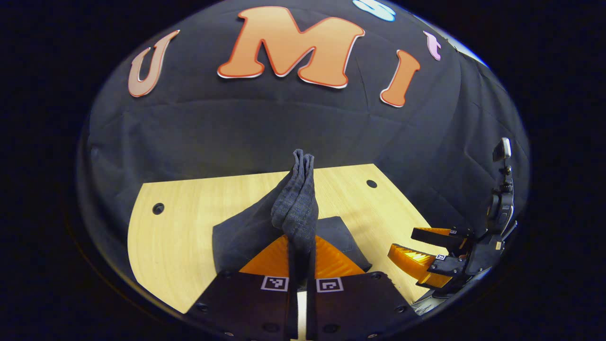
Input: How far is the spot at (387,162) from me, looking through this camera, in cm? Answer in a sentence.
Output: Relative to the camera, the spot at (387,162) sits at a depth of 73.1 centimetres.
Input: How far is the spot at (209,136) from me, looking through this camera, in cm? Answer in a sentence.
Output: Relative to the camera, the spot at (209,136) sits at a depth of 41.8 centimetres.
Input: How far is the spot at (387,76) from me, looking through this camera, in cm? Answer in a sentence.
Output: Relative to the camera, the spot at (387,76) sits at a depth of 37.2 centimetres.
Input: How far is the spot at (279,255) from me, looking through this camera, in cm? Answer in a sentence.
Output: Relative to the camera, the spot at (279,255) sits at a depth of 10.1 centimetres.
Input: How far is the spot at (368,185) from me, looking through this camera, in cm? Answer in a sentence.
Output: Relative to the camera, the spot at (368,185) sits at a depth of 63.5 centimetres.
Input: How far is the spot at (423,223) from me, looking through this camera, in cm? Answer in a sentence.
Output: Relative to the camera, the spot at (423,223) sits at a depth of 48.4 centimetres.
